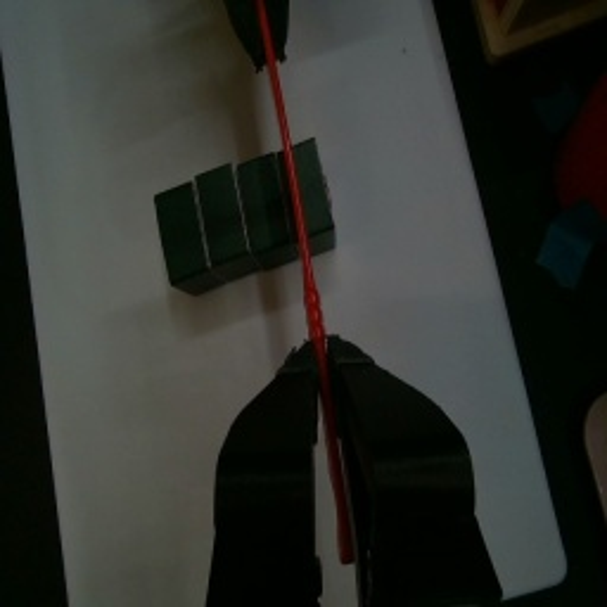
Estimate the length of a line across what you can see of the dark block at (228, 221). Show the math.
True size: about 1.7 cm
Edge pixels: (205, 228), (242, 218)
Size in the image = sqrt((242 - 205)^2 + (228 - 218)^2) = 38 px
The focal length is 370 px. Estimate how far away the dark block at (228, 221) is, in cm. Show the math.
Distance = focal length * true size / size in the image = 370 * 1.7 / 38 = 16.6 cm
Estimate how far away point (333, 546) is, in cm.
18.2
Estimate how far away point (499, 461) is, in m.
0.18
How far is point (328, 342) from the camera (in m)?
0.12
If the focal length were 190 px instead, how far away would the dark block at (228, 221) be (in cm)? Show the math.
Distance = focal length * true size / size in the image = 190 * 1.7 / 38 = 8.5 cm
